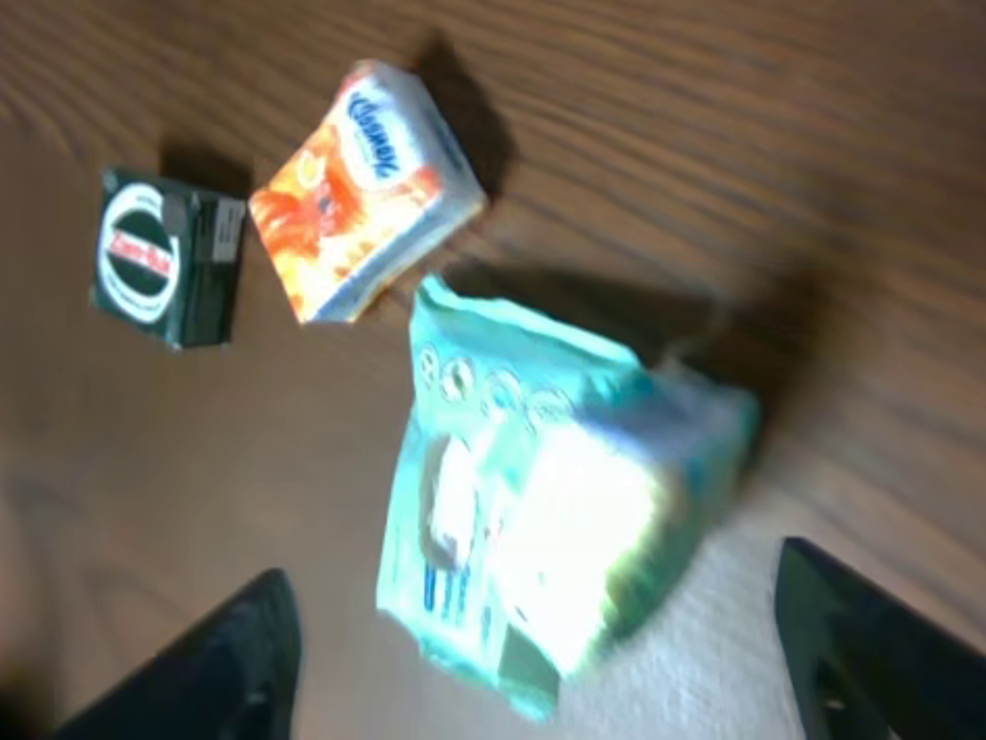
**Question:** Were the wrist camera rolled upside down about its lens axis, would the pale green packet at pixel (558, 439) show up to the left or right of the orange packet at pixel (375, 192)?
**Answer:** Left.

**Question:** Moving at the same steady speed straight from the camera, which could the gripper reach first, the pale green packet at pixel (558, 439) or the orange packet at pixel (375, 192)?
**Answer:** The pale green packet.

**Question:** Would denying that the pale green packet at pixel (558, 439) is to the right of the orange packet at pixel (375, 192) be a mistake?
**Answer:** Yes.

